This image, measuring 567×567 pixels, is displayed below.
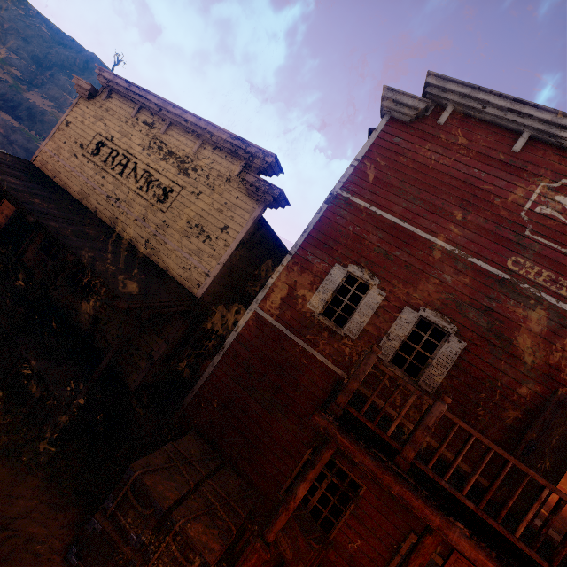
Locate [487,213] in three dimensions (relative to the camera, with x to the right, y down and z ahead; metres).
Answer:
(4.92, -1.68, 6.83)

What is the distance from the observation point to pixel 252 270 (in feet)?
32.8

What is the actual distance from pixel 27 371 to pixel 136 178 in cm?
660

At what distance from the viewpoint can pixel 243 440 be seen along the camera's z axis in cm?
720

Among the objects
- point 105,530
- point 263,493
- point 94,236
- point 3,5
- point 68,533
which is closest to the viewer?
point 105,530

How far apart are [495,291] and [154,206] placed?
9925mm

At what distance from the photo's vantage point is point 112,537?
471cm

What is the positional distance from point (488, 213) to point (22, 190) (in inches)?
504

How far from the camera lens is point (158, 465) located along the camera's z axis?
5363mm

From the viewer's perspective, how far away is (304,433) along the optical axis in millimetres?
6867

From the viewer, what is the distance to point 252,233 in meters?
8.59

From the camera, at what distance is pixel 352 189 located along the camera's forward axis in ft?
25.7

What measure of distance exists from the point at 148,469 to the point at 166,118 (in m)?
10.4

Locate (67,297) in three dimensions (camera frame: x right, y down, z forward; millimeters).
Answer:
(-7253, 462, 9531)

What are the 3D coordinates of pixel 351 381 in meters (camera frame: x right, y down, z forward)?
(0.93, 1.35, 3.90)

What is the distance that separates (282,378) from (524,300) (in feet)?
19.1

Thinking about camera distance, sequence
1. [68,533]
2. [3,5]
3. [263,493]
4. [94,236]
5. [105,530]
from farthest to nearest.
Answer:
[3,5] → [94,236] → [263,493] → [68,533] → [105,530]

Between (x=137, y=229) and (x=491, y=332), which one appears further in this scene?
(x=137, y=229)

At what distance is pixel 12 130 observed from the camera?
101ft

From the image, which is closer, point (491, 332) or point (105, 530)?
point (105, 530)

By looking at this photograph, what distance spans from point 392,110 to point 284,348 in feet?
23.6

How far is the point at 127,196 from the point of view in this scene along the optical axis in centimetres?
980

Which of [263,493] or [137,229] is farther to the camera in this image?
[137,229]
